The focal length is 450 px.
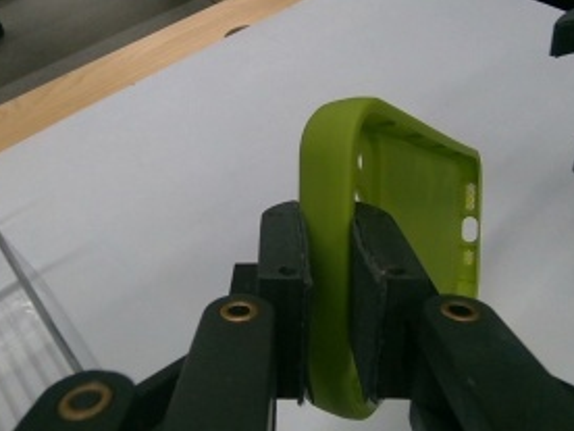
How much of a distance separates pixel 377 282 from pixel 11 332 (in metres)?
0.280

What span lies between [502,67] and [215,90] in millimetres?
270

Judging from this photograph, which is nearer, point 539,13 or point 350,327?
point 350,327

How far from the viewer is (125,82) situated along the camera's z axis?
460 mm

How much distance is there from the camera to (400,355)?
0.079 meters

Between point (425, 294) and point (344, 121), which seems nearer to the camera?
point (425, 294)

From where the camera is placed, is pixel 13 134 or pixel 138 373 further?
pixel 13 134

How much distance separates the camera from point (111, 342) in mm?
274

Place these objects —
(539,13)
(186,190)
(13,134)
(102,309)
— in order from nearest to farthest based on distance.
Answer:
(102,309)
(186,190)
(13,134)
(539,13)

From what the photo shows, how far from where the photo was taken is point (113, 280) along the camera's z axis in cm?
29.9

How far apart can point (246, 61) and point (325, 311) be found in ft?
1.267

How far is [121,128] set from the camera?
1.270 feet

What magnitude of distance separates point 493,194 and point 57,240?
321 mm

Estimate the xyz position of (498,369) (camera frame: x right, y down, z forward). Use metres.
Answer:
(0.027, 0.020, 0.059)

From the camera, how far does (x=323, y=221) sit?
0.325 ft

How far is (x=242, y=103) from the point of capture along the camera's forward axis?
40.4 cm

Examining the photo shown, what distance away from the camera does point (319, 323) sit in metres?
0.098

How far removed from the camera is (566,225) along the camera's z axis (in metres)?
0.319

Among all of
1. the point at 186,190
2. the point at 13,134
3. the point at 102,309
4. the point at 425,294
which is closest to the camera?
the point at 425,294

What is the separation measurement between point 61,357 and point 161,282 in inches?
2.88

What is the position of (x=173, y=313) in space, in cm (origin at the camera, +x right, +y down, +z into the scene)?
(-7.2, 6.2, 28.4)

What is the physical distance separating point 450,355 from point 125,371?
0.244m

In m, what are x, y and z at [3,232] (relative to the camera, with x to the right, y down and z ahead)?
(-0.208, 0.012, 0.323)
